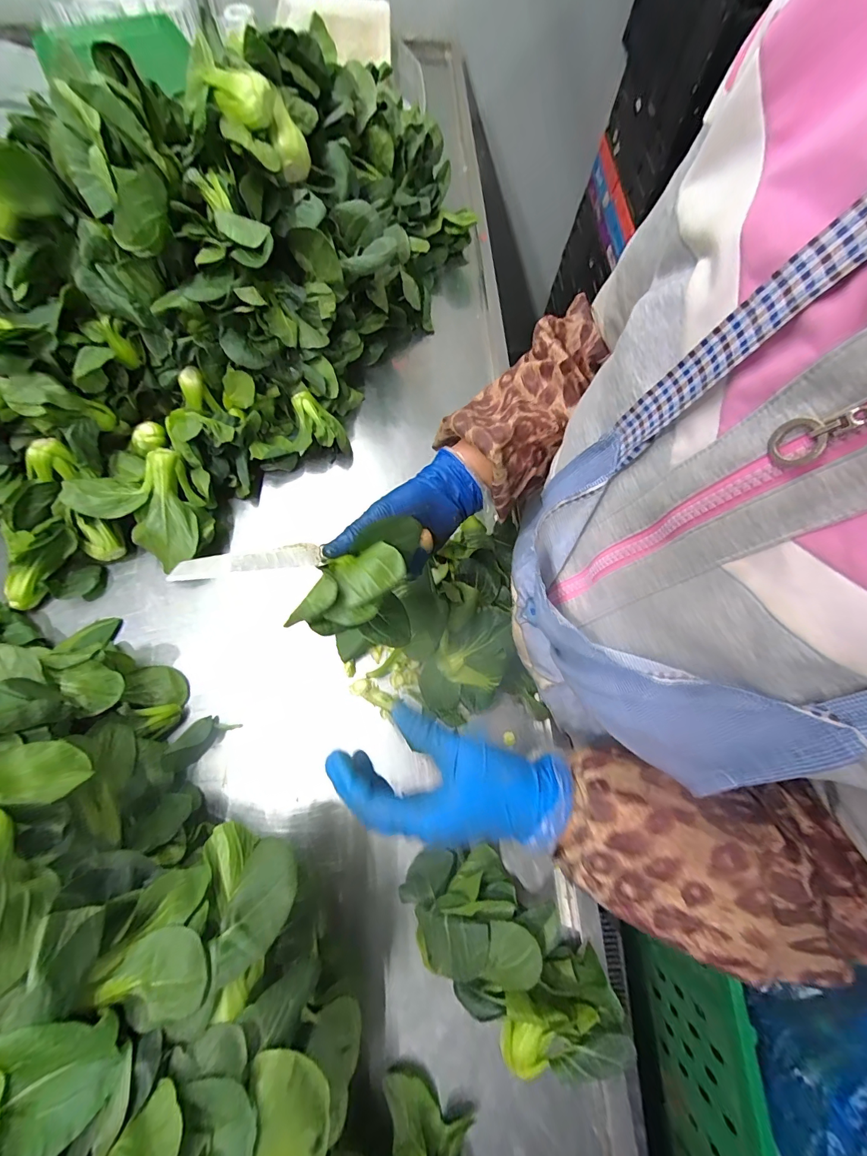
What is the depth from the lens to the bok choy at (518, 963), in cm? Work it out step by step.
Edges: (423, 848), (609, 1078)
True size across the view ≈ 24.4 cm
Size in the image = sqrt((609 - 423)^2 + (1078 - 848)^2) = 296 px
Focal length ≈ 410 px
Depth = focal length * true size / size in the image = 410 * 24.4 / 296 = 33.8 cm
